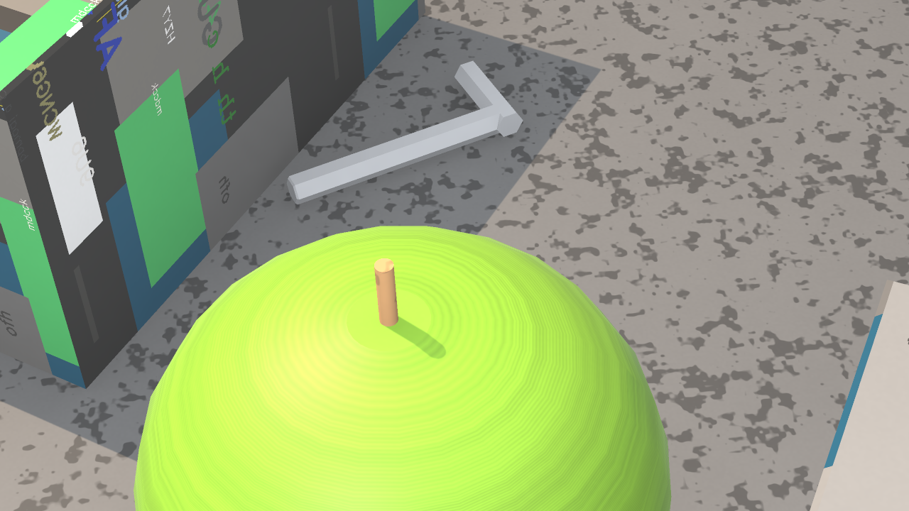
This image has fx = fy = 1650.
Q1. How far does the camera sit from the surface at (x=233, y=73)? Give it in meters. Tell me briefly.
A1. Looks like 0.316 m.

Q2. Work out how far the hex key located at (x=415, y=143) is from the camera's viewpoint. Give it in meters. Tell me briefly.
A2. I'd say 0.344 m.

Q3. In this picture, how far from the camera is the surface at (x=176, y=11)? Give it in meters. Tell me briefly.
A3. Around 0.292 m.

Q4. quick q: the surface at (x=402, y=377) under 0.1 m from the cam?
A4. no

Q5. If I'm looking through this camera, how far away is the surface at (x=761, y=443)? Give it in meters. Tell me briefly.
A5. About 0.292 m from the camera.

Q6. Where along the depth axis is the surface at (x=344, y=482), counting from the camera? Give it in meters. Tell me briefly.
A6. I'd estimate 0.206 m.

